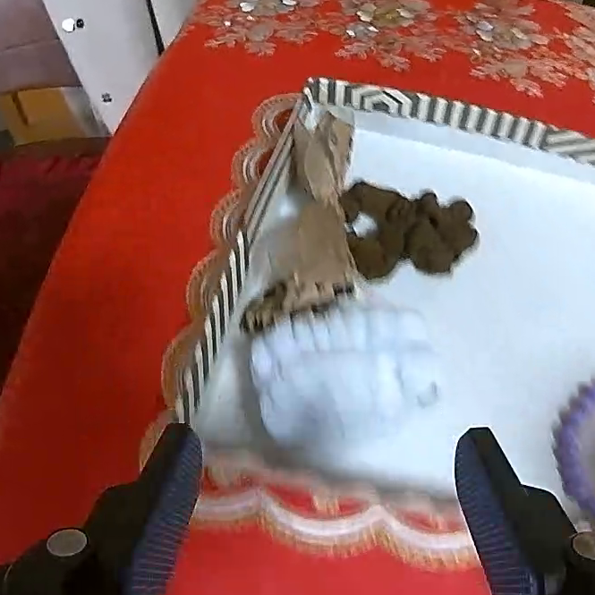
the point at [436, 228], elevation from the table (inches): 0.8
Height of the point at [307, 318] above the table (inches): 1.5
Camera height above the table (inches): 9.2
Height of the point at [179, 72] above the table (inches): 0.0
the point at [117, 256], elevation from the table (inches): 0.0
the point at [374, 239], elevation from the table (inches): 0.6
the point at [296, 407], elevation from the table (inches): 1.6
